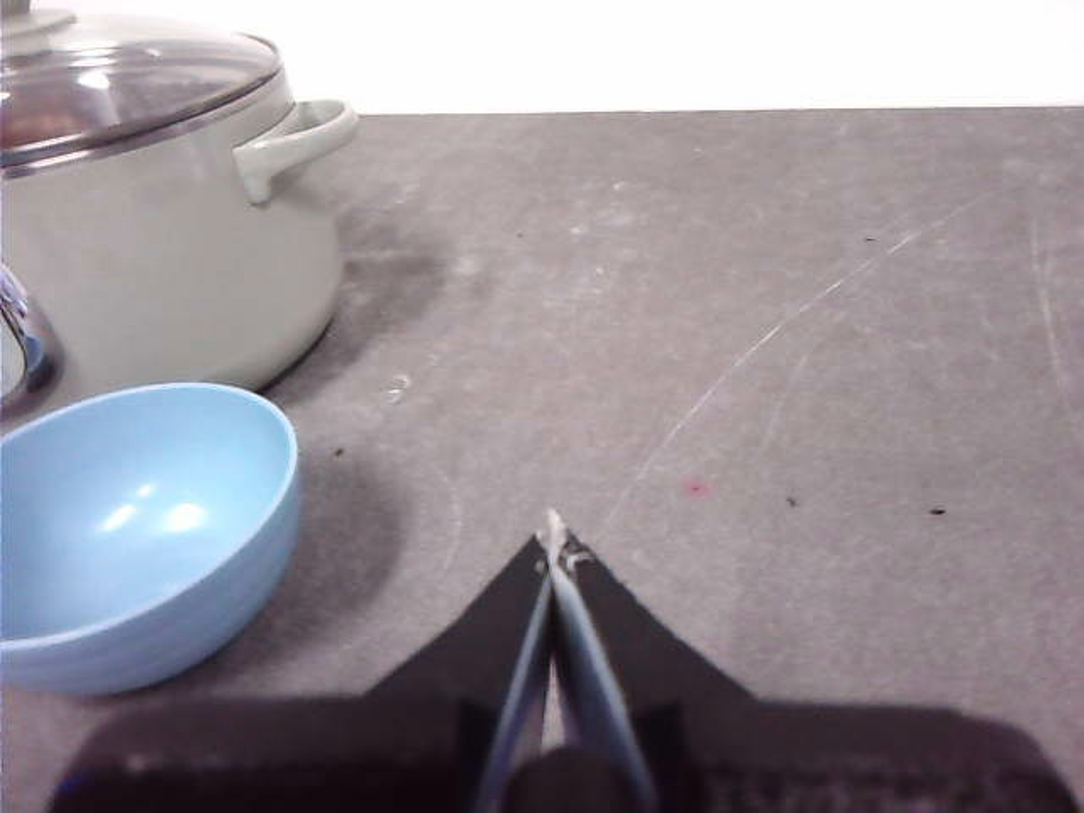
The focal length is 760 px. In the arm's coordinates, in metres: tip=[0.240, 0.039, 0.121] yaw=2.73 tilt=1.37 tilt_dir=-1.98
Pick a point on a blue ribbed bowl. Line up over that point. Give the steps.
Blue ribbed bowl: at (134, 534)
Where the gripper would land: below the picture
Offset right in the picture ≈ -0.163 m
Offset up in the picture ≈ 0.119 m
Picture right, in the arm's axes = (cos(yaw), sin(yaw)) = (cos(2.73), sin(2.73)) = (-0.916, 0.400)
Picture up, in the arm's axes = (-sin(yaw), cos(yaw)) = (-0.400, -0.916)
Move = offset right * picture right + offset up * picture up = -0.163 * (-0.916, 0.400) + 0.119 * (-0.400, -0.916) = (0.102, -0.174) m
New position = tip + move = (0.240, 0.039) + (0.102, -0.174) = (0.342, -0.135) m
Length of the move = sqrt(0.102^2 + (-0.174)^2) = 0.202 m
Lined up to begin with (within 0.02 m)? 0.202 >= 0.02, so no
